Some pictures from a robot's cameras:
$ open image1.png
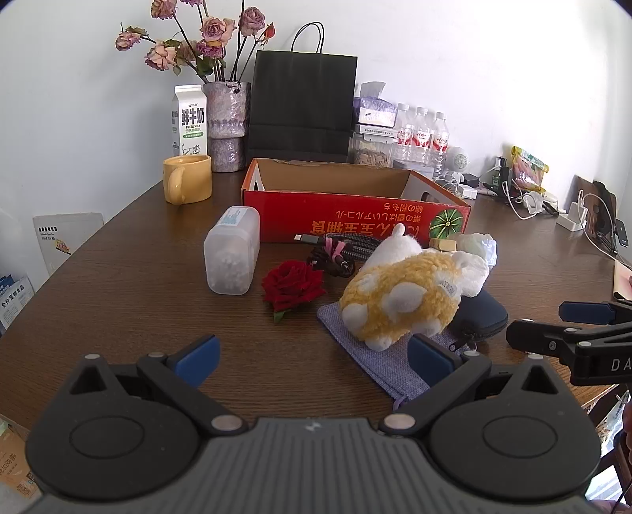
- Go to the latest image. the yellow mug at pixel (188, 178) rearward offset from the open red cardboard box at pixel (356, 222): 96 mm
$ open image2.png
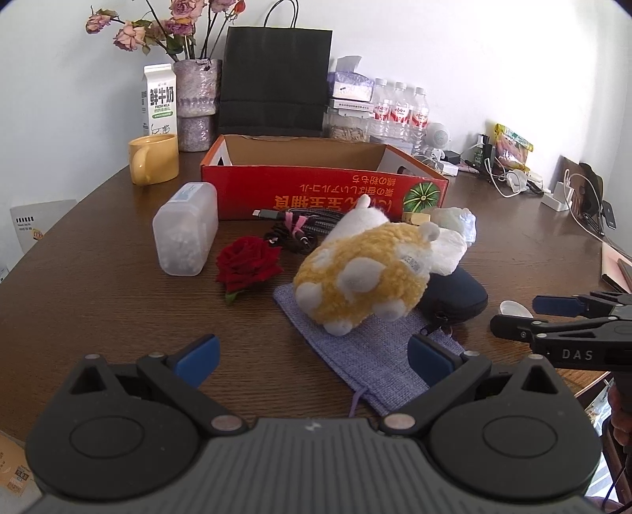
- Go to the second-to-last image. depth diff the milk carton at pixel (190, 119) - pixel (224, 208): 97 mm
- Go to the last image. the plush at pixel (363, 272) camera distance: 156 mm
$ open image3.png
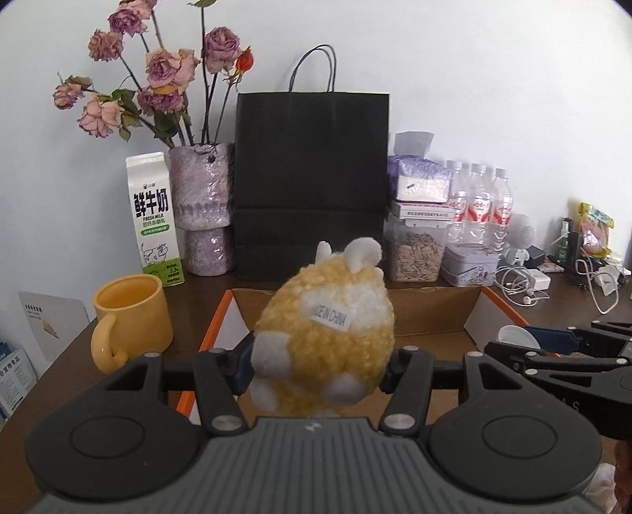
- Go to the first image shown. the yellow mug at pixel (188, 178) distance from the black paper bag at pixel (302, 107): 355 mm
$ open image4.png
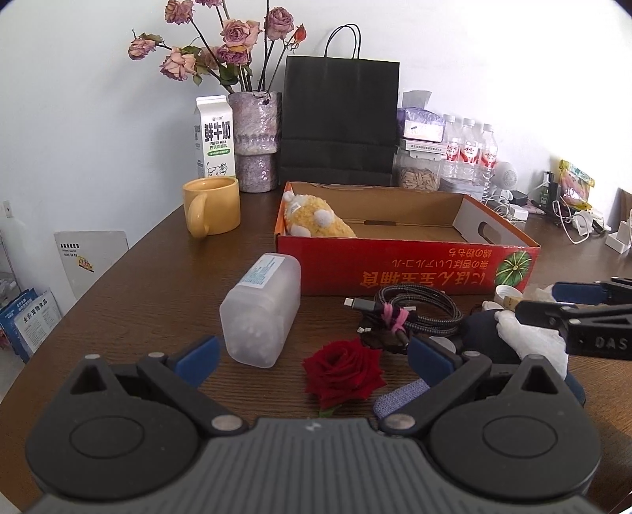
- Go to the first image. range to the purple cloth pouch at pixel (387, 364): 219 mm
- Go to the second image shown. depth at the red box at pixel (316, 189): 350 mm
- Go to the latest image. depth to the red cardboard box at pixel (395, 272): 305 mm
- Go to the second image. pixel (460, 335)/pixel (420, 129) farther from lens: pixel (420, 129)
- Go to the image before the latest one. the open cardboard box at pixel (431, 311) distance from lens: 359 mm
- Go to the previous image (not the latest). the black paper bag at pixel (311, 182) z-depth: 473 mm
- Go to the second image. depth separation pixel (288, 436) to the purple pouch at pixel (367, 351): 147 mm
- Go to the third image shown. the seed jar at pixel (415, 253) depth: 503 mm
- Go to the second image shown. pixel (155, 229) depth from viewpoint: 227 mm
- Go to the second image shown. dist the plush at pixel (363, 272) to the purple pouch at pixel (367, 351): 74 mm
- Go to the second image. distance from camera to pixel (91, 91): 583 mm
